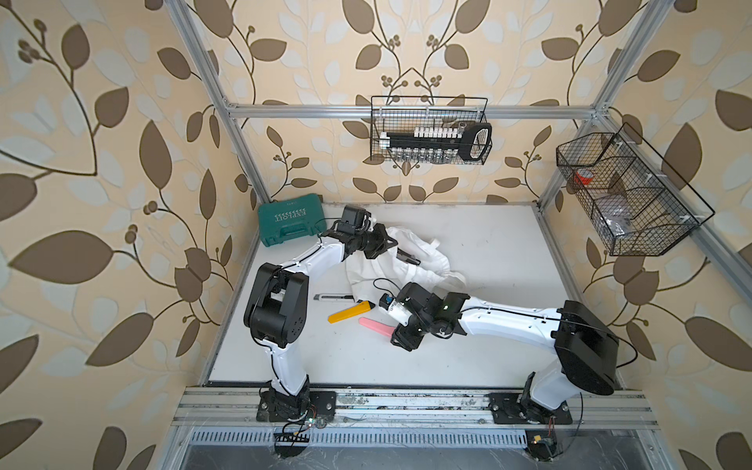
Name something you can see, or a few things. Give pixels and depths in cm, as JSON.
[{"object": "aluminium front rail", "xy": [586, 412], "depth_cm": 72.5}, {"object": "red item in basket", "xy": [582, 176], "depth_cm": 89.1}, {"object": "green plastic tool case", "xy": [297, 217], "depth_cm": 111.9}, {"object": "black socket bit holder", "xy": [423, 145], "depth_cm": 87.3}]
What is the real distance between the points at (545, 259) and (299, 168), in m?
1.002
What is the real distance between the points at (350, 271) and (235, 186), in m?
0.516
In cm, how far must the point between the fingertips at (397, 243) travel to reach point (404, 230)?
4.6
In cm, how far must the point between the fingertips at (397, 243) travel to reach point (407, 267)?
9.5
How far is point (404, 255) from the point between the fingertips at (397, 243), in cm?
9.8
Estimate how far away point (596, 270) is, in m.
0.959
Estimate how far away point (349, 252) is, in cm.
71.5
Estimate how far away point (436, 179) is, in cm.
117.0
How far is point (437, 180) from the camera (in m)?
1.175
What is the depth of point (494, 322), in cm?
53.9
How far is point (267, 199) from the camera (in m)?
1.228
